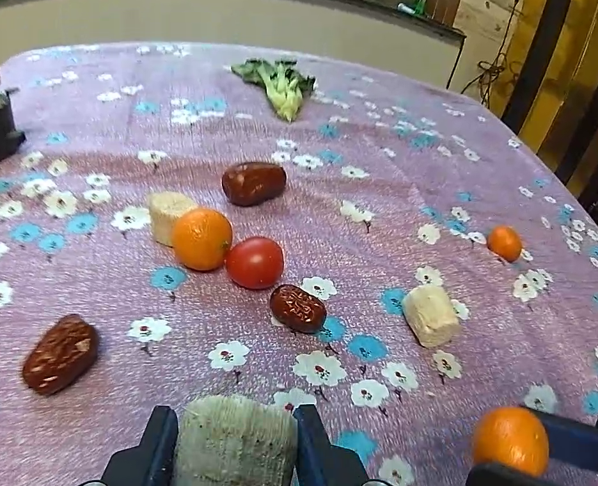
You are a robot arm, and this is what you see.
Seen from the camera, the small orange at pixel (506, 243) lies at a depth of 31 cm.
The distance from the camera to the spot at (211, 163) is 30 cm.
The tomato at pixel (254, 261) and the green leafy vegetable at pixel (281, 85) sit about 30 cm from each other.
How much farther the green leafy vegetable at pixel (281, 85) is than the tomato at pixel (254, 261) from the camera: 23 cm.
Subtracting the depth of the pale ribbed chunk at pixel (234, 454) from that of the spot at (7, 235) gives 13 cm.
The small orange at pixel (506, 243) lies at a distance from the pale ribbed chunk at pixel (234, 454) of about 31 cm.
